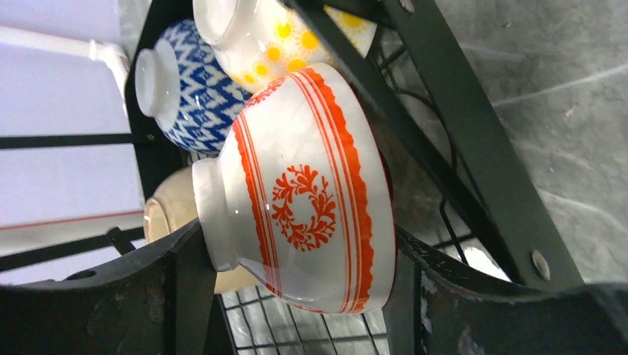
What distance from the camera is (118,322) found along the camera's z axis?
1.95 inches

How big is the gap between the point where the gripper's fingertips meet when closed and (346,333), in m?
0.124

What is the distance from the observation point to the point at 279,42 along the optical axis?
0.474 ft

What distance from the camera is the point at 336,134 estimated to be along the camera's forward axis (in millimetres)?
100

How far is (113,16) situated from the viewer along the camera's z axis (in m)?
0.559

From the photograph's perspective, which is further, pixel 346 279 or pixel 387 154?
pixel 387 154

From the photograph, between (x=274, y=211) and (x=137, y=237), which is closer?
(x=274, y=211)

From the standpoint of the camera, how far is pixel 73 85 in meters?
0.518

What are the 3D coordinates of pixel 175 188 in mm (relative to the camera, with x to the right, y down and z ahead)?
(-99, 7, 230)

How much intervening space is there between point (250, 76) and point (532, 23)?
0.129 m

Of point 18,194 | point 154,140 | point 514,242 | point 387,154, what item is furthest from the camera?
point 18,194

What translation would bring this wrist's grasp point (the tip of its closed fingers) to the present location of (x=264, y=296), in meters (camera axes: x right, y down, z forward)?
(-0.040, 0.092, 0.149)

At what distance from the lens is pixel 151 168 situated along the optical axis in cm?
31.7

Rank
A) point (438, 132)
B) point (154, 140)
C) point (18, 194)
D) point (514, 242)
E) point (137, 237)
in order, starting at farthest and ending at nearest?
point (18, 194)
point (154, 140)
point (137, 237)
point (438, 132)
point (514, 242)

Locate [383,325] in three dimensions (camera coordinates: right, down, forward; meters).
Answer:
(0.016, 0.032, 0.071)

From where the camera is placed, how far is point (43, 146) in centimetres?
26.9

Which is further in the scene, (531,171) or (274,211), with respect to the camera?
(531,171)

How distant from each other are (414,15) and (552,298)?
11.1 centimetres

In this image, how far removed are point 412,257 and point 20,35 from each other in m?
0.635

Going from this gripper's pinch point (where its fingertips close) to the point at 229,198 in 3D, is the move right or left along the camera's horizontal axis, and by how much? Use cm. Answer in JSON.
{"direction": "left", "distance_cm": 2.3}

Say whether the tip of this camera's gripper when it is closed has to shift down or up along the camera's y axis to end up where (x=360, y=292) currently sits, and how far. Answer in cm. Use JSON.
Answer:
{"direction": "down", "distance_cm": 1.9}

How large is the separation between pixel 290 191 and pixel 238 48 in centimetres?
9.5

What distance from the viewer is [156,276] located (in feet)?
0.252

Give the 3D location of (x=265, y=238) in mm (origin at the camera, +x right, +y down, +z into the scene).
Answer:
(-16, 20, 109)

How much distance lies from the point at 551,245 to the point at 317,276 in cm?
7.6

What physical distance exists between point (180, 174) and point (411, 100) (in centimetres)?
17.3

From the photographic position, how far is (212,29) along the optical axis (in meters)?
0.163
